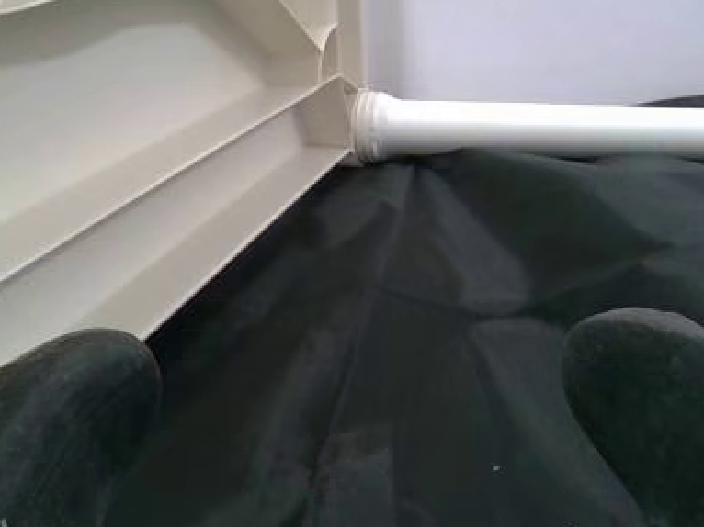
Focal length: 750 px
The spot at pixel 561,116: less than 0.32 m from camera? No.
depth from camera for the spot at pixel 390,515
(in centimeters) ~19.7 cm.
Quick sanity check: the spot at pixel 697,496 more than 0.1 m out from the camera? No.
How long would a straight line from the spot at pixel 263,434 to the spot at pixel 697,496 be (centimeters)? ~17.2 cm.
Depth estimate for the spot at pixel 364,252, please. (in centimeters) ~36.1 cm.
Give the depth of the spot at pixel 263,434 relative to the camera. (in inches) ~9.2 in.
